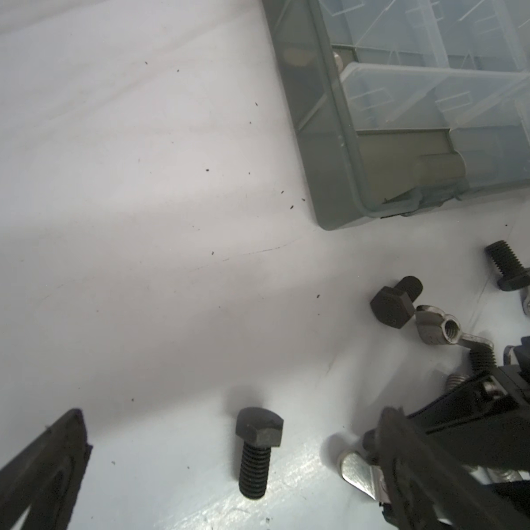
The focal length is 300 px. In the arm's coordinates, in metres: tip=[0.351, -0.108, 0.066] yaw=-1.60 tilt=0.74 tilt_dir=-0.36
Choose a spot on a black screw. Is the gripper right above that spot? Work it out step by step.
Black screw: pixel (259, 427)
Where the gripper would land: (196, 391)
Gap right in the image ≈ 0.025 m
Gap up in the image ≈ -0.012 m
Image right, in the arm's axes = (cos(yaw), sin(yaw)) = (cos(-1.60), sin(-1.60)) = (-0.029, -1.000)
Image up, in the arm's axes = (-sin(yaw), cos(yaw)) = (1.000, -0.029)
Move = gap right × image right + gap up × image up = 0.025 × (-0.029, -1.000) + (-0.012) × (1.000, -0.029) = (-0.013, -0.025) m
New position = tip + move = (0.351, -0.108) + (-0.013, -0.025) = (0.338, -0.133) m
Distance to move = √((-0.013)² + (-0.025)²) = 0.028 m
Lined up (within 0.02 m)? 0.028 ≥ 0.02, so no
